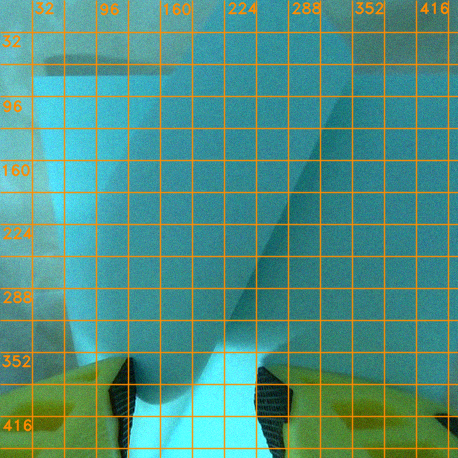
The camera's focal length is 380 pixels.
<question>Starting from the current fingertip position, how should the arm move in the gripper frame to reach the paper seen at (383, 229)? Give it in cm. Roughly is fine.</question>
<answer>Looks like 3 centimetres right, 4 centimetres up and 1 centimetre back.</answer>
